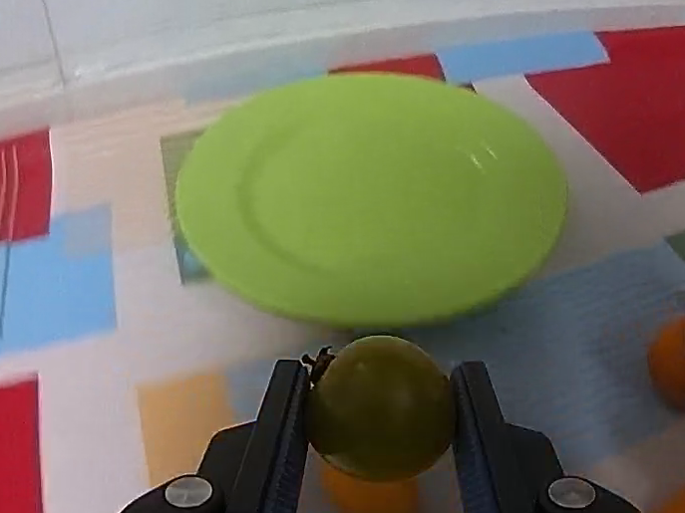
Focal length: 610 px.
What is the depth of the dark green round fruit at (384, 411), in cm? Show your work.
Actual size ≈ 2.6 cm
Opposite edges: (353, 474), (417, 347)
Size in pixels = √((417 - 353)² + (474 - 347)²) = 142 px
Distance = focal length × actual size / size in pixels = 610 × 2.6 / 142 = 11.2 cm
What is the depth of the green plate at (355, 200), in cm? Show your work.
Actual size ≈ 21.7 cm
Opposite edges: (175, 200), (565, 200)
Size in pixels = 565 - 175 = 390 px
Distance = focal length × actual size / size in pixels = 610 × 21.7 / 390 = 33.9 cm
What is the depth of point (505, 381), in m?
0.267
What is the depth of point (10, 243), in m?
0.325
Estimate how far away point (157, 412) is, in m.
0.251
